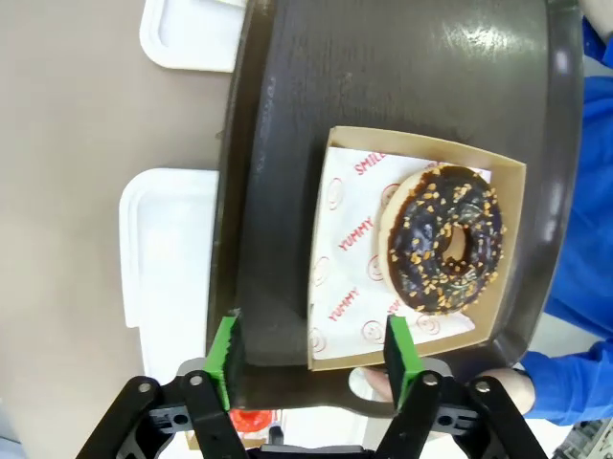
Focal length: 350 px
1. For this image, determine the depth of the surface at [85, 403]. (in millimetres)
Around 382 mm
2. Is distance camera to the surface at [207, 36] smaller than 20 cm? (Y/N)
N
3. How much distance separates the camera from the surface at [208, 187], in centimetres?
Around 35.0 cm
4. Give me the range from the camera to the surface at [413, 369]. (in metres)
Around 0.103 m
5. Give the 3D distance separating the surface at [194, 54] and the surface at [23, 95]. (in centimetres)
Around 21.2 cm
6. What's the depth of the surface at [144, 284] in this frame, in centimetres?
Around 36.5 cm
